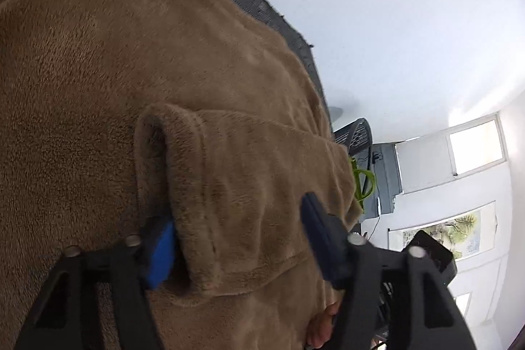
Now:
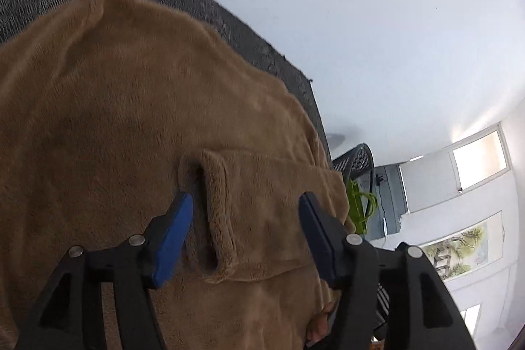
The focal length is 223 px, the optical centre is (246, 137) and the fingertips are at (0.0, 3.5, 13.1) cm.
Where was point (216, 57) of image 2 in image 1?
out of view
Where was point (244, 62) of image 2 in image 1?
[237, 8]
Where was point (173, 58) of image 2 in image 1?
out of view
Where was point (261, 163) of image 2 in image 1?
[258, 129]
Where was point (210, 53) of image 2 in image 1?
out of view
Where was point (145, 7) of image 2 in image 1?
out of view
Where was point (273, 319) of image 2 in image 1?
[269, 328]
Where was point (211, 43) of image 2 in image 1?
out of view
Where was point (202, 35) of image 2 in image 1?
out of view
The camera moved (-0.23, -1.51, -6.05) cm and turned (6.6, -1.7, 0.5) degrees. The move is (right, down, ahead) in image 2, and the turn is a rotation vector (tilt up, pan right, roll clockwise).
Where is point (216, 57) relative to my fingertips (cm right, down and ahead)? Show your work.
Same point in image 1: out of view, so can't triangulate
Estimated depth ~ 24.7 cm
Right of the camera ~ -3.5 cm
Down from the camera ~ -9.3 cm
From the fingertips = (right, down, depth) - fingertips = (-3.5, -9.3, 24.7) - (0.0, 3.5, 13.1) = (-3.5, -12.8, 11.6) cm
Would the fingertips close on that exact spot? no
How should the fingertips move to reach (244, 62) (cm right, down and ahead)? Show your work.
Same point in image 1: (237, 8)
Lens distortion: too large to triangulate
Estimated depth ~ 29.4 cm
Right of the camera ~ -0.3 cm
Down from the camera ~ -10.3 cm
From the fingertips = (right, down, depth) - fingertips = (-0.3, -10.3, 29.4) - (0.0, 3.5, 13.1) = (-0.3, -13.8, 16.3) cm
Would the fingertips close on that exact spot? no
